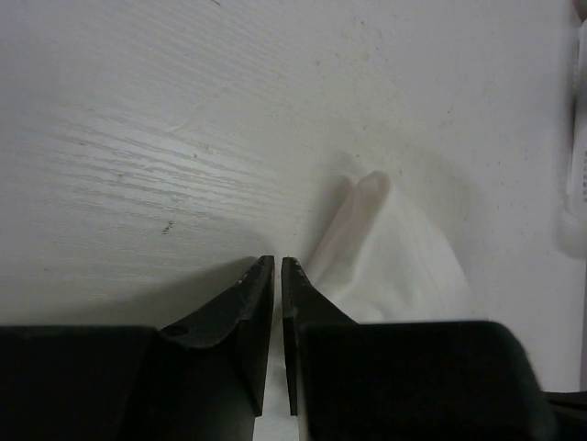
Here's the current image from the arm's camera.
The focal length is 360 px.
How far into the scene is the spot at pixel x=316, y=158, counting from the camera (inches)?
7

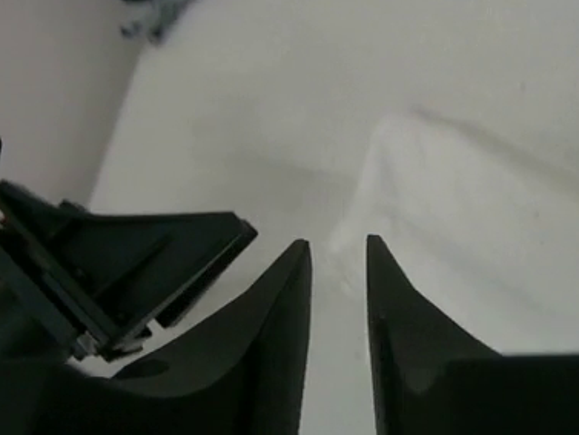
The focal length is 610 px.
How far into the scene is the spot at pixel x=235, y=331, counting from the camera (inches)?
4

